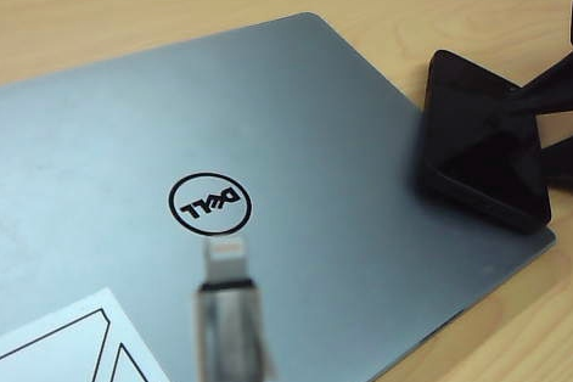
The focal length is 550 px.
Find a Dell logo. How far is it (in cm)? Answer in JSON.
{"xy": [208, 202], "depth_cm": 27.1}
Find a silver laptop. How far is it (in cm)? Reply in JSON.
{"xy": [62, 186], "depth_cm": 25.6}
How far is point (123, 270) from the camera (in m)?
0.238
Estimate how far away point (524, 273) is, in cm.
31.8
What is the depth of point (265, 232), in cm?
26.9
